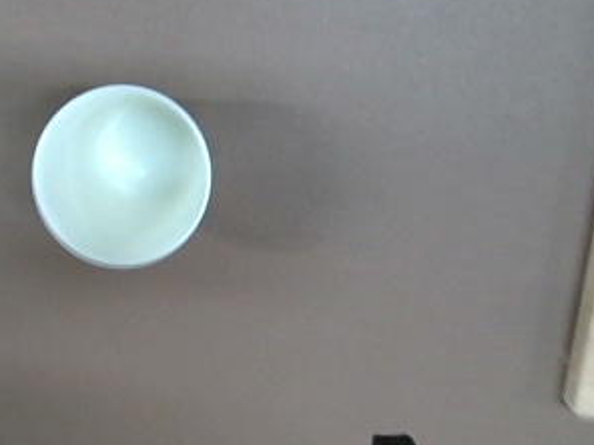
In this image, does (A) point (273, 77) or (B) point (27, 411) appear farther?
(B) point (27, 411)

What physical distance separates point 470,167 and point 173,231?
0.158m

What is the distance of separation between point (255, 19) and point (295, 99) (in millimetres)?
45

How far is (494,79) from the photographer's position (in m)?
0.397

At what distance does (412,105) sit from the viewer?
39.8cm

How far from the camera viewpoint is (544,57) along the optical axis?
396 millimetres

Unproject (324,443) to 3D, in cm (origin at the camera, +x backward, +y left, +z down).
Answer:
(-43.7, -1.3, 12.0)

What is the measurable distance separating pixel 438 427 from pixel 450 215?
0.382 feet

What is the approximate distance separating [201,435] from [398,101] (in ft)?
0.687

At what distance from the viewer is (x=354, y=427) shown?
0.435 metres

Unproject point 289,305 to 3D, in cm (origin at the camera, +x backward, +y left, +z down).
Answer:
(-41.9, 0.5, 4.3)

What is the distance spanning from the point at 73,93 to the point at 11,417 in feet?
0.610

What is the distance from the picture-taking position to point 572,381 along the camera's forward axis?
42.7 cm

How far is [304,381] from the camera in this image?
1.405ft

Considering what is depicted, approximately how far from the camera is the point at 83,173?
0.369 metres

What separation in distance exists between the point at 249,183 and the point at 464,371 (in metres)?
0.151

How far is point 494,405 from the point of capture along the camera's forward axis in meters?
0.436

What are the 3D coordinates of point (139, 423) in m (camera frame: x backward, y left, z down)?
(-0.430, 0.088, 0.111)

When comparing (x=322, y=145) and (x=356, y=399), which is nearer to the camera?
(x=322, y=145)

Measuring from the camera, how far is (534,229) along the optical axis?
1.363 ft
